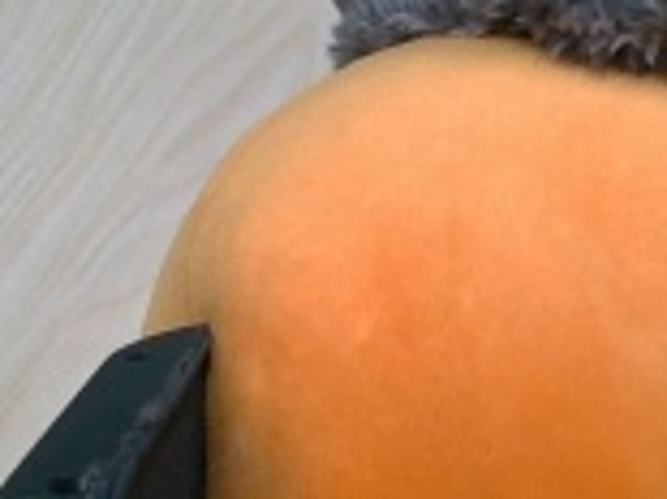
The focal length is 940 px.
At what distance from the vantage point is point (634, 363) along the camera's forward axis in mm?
79

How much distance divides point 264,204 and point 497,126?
0.02 meters

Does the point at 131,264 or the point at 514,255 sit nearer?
the point at 514,255

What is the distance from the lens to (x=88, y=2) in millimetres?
335

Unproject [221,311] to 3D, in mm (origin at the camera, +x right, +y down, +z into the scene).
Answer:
(-10, 6, 89)

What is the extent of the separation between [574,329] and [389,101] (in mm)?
31

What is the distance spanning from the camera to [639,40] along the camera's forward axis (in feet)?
0.32

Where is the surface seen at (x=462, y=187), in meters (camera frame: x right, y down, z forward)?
(0.012, -0.006, 0.088)

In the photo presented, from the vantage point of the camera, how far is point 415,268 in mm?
83

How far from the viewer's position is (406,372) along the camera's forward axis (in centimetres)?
8.0

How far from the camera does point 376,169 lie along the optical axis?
0.296 feet

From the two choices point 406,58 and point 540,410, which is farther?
point 406,58

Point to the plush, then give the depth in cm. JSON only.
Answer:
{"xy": [505, 247], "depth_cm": 8.4}

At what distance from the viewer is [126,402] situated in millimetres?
79

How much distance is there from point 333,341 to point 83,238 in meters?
0.18

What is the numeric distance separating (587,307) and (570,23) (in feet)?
0.11

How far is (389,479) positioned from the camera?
0.259ft

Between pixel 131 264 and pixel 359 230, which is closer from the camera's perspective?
pixel 359 230
